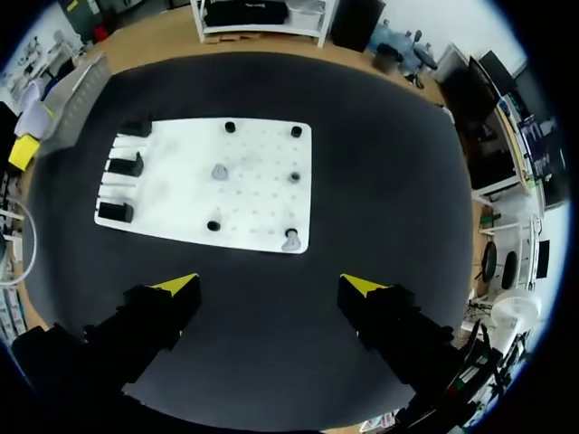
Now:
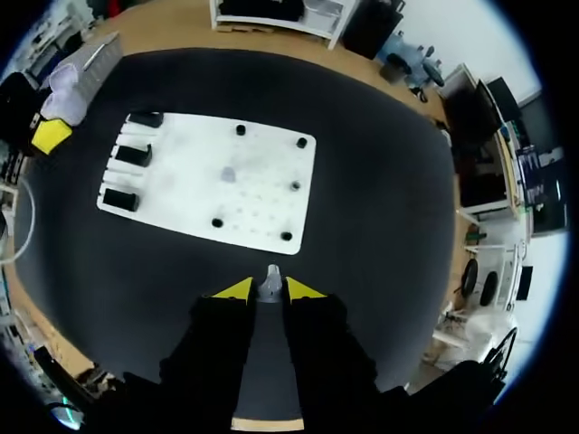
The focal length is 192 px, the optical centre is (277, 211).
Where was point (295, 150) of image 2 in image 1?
[290, 140]
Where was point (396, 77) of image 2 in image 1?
[389, 66]
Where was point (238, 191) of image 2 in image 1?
[233, 190]
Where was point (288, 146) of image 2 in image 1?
[282, 137]
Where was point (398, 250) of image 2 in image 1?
[415, 237]
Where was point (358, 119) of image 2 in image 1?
[354, 103]
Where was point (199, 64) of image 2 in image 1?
[185, 71]
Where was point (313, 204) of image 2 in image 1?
[317, 196]
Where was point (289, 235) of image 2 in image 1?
[293, 231]
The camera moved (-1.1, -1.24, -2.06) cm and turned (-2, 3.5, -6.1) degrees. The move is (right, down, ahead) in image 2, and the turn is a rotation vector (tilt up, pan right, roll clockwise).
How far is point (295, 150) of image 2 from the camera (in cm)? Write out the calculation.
In image 1: (290, 140)
Lens distortion: small
Corrected for the turn = (290, 140) rotated by (2, -3.5, 6.1) degrees = (286, 134)
Disparity in y = 134 - 150 = -16 px
Pixels from centre = 134 - 211 = -77 px
Depth = (focal length · move down - pixels from centre · move ahead) / disparity = (192 · (-1.24) - (-77) · (-2.06)) / (-16) = (-238.08 - 158.62) / (-16) = -396.7 / (-16) = 24.8 cm
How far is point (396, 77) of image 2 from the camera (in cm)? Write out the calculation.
In image 1: (389, 66)
Lens distortion: too large to triangulate
Depth by eye ≈ 120.8 cm
